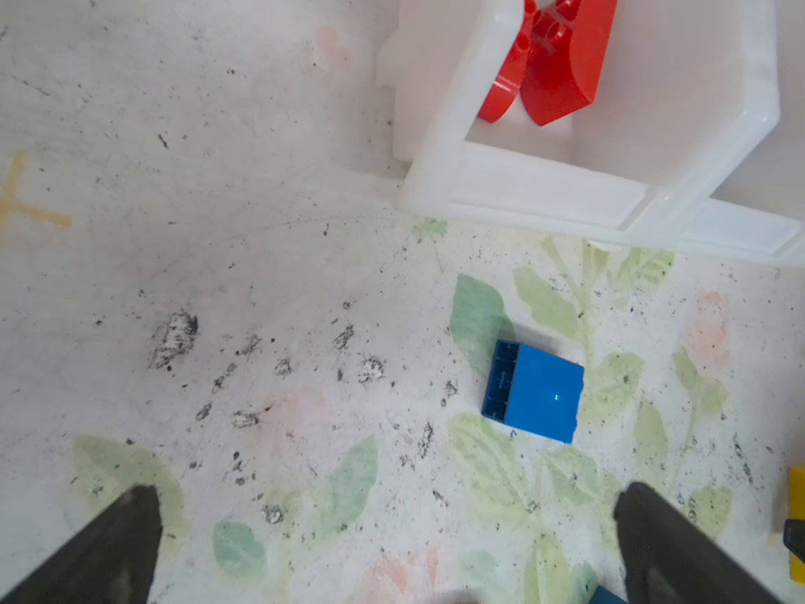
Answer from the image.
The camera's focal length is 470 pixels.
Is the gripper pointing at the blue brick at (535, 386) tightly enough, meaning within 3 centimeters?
no

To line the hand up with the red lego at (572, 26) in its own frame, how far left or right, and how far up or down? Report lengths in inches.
right: 2.9 inches, then up: 3.1 inches

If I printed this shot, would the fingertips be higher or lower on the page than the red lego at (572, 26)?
lower

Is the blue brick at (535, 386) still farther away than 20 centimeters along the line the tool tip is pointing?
no

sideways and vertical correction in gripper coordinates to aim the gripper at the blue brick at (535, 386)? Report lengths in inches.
right: 2.3 inches, then down: 1.7 inches

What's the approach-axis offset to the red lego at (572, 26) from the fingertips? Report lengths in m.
0.150 meters

